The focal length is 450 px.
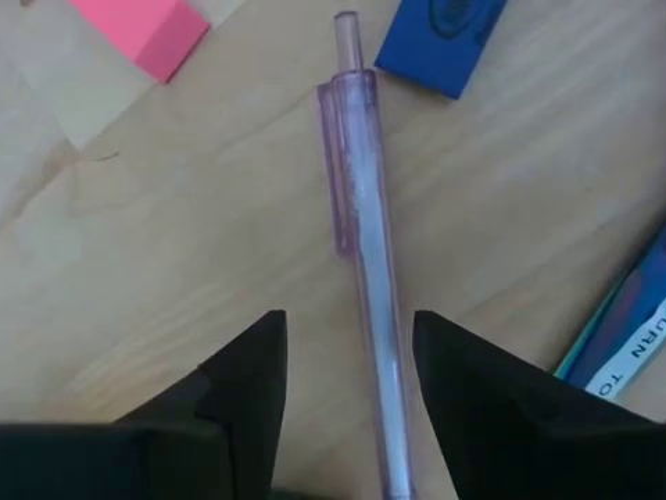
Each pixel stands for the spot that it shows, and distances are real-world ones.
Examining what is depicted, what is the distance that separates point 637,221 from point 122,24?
0.128 meters

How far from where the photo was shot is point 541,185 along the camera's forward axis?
107 millimetres

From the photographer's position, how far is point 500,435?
0.225 feet

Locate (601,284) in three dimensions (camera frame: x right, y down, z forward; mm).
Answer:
(64, 8, 109)

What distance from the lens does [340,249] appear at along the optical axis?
11.4 cm

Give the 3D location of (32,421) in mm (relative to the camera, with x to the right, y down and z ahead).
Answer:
(-97, 55, 139)

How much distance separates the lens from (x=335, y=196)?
4.39 inches

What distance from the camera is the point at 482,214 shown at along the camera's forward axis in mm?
109

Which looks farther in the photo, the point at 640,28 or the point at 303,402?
the point at 303,402

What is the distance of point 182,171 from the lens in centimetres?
11.4

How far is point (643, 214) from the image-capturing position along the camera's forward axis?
105mm

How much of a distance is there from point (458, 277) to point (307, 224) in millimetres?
40

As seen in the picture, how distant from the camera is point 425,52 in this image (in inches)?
3.86

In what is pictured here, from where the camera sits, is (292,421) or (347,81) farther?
(292,421)

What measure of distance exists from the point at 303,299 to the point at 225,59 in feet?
0.205

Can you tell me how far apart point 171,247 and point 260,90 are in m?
0.047

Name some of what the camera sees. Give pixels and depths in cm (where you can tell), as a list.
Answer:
- soft pink eraser (143, 29): 10.3 cm
- clear lilac pen (364, 264)

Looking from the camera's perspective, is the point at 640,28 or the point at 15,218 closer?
the point at 640,28
